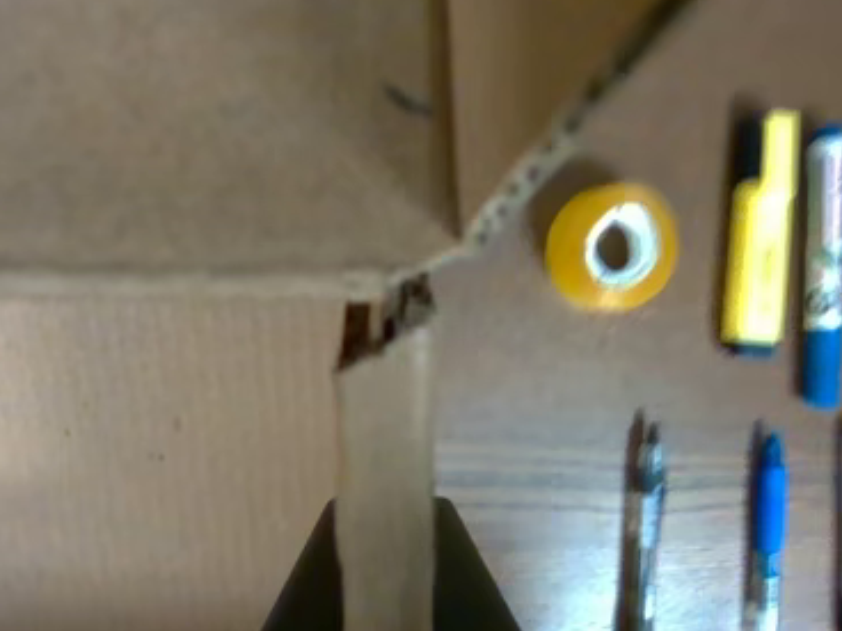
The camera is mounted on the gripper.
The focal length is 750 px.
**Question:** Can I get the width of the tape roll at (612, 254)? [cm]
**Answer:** 5.8 cm

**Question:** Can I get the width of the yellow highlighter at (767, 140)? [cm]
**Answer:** 2.9 cm

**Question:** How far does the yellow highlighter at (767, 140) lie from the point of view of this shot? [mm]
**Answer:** 348 mm

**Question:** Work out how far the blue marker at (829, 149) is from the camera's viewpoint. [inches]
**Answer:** 14.2 in

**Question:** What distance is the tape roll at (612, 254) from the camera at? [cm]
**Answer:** 33.7 cm

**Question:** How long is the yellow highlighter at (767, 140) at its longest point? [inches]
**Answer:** 4.5 in

